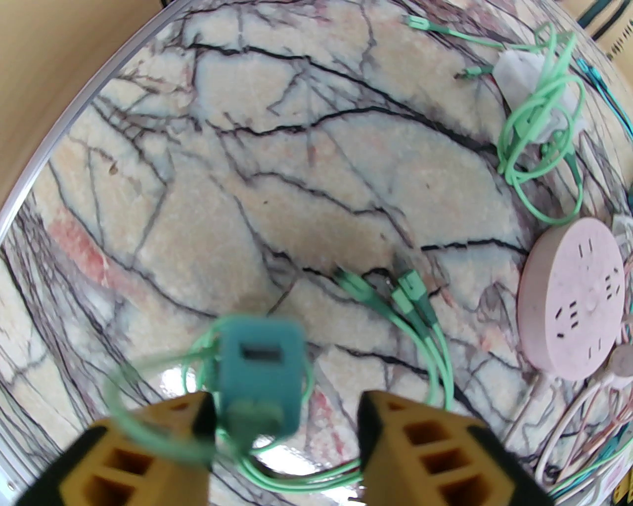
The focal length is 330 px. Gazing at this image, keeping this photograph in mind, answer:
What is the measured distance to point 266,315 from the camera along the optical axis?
0.530 ft

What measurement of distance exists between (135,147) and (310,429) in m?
0.187

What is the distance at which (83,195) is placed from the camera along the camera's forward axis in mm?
172

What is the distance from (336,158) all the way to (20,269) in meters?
0.222

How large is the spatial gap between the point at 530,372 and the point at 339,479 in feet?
0.445

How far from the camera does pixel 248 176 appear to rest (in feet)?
0.555

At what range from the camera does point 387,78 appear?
173 mm

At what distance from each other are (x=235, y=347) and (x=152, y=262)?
0.345 ft

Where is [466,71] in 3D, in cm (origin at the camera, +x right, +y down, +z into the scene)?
(11.6, -11.3, 17.0)

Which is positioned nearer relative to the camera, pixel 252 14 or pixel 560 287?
pixel 560 287

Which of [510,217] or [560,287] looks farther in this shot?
[510,217]

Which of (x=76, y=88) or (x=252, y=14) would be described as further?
(x=76, y=88)

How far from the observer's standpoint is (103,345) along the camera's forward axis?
0.532 ft

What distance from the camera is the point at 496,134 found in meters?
0.167

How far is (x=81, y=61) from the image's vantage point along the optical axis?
8.12 inches

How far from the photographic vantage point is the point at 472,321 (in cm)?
15.7

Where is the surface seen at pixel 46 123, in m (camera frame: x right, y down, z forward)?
(-0.218, -0.109, 0.217)

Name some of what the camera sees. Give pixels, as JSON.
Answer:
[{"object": "green cable", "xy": [430, 356]}]
